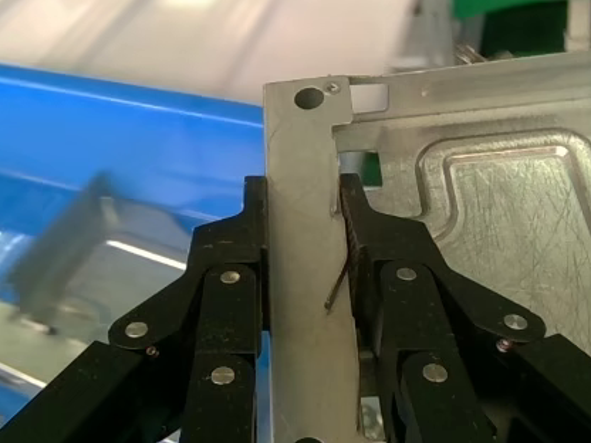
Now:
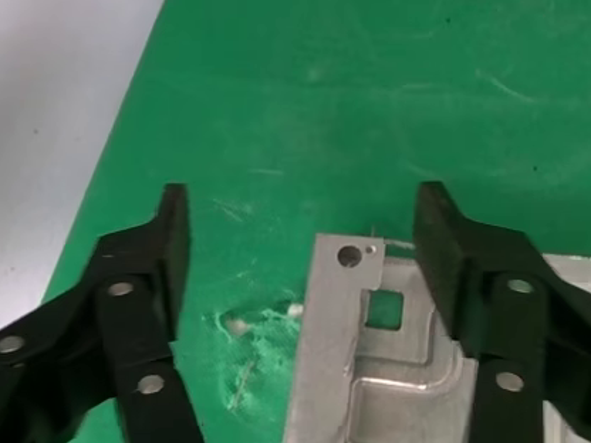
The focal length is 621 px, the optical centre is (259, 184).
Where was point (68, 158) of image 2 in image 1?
out of view
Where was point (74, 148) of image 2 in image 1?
out of view
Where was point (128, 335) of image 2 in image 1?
on the gripper
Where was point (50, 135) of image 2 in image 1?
out of view
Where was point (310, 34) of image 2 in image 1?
out of view
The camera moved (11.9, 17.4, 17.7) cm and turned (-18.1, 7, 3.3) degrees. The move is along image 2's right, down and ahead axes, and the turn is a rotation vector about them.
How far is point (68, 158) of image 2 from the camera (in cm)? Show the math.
Same point in image 1: out of view, so can't triangulate
Depth by eye ≈ 41.6 cm
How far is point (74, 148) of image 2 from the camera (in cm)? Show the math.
Same point in image 1: out of view, so can't triangulate
Depth by eye ≈ 42.0 cm
